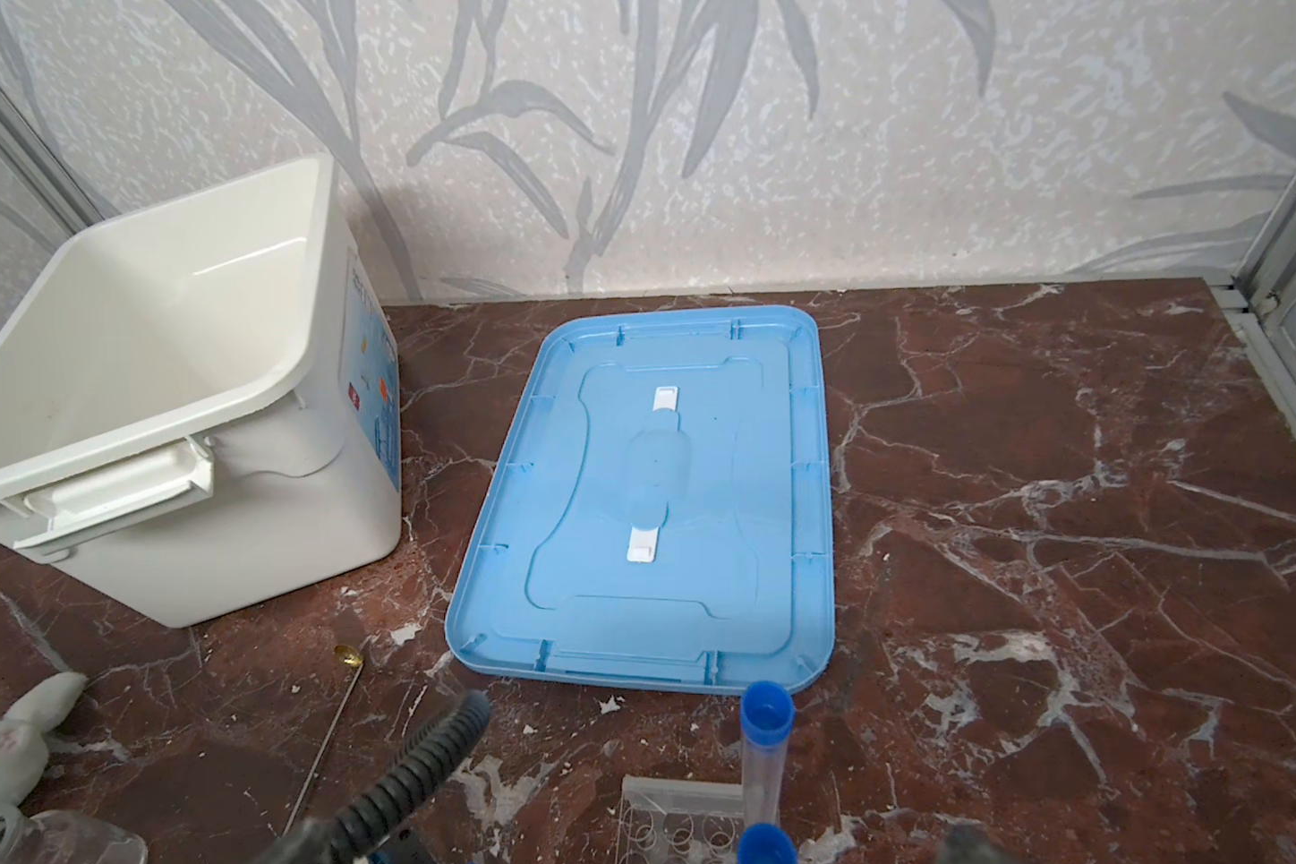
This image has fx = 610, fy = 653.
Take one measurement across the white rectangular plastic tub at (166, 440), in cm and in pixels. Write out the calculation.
True size: about 33.3 cm
Edges: (75, 236), (203, 619)
Size in the image = sqrt((203 - 75)^2 + (619 - 236)^2) = 404 px
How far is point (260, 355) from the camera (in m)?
0.600
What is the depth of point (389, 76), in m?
0.554
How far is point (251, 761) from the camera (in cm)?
38.5
